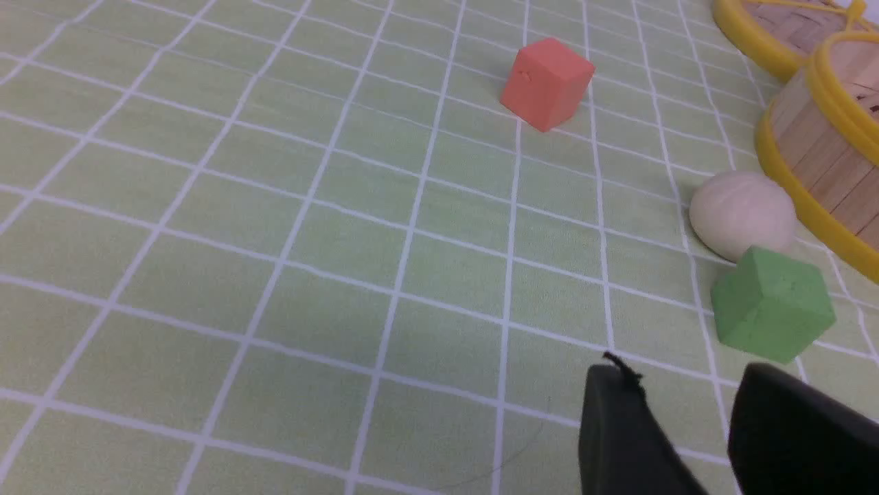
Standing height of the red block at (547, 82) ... 3.6 cm
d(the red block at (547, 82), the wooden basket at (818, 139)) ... 16.8 cm
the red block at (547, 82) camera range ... 35.3 cm
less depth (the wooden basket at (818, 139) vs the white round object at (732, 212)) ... the white round object
